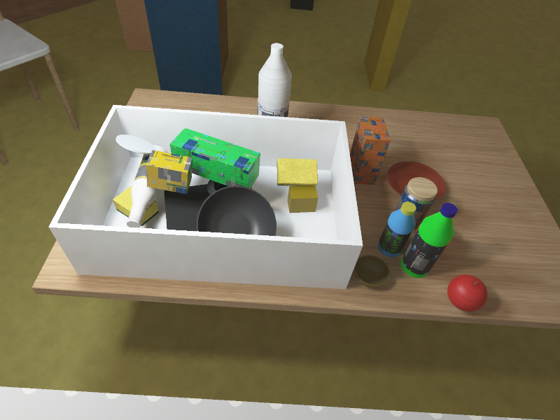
**Question:** Okay, the bottle at 397,230 versus the surface at 292,140: which one's closer to the camera?
**Answer:** The bottle at 397,230 and the surface at 292,140 differ in depth, and the closer of them is the bottle at 397,230.

**Question:** Hey, which is nearer the camera, the surface at 166,141 or the surface at 89,318?
**Answer:** The surface at 166,141 and the surface at 89,318 differ in depth, and the closer of them is the surface at 166,141.

**Question:** Checking: how far is the block at 302,199 from my camera right now? No need to be exact.
**Answer:** Measured from the camera, the block at 302,199 is 978 millimeters away.

**Question:** Estimate the distance from the camera to the surface at 267,397. No need to be exact.
**Answer:** Seen from the camera, the surface at 267,397 lies at a depth of 1278 millimeters.

**Question:** I'd like the distance from the camera to the box at 218,158. No need to be exact.
**Answer:** The z-distance from the camera to the box at 218,158 is 897 millimeters.

**Question:** What's the distance between the block at 302,199 and the box at 218,158? No need to be exact.
**Answer:** The vector from the block at 302,199 to the box at 218,158 has a length of 236 millimeters.

**Question:** Measure the straight-line distance from the bottle at 397,230 to the surface at 140,213. No need to be exact.
**Answer:** The distance of the bottle at 397,230 from the surface at 140,213 is about 586 millimeters.

**Question:** What's the depth of the surface at 140,213 in this frame? No need to be exact.
**Answer:** In this image, the depth of the surface at 140,213 is roughly 881 millimeters.

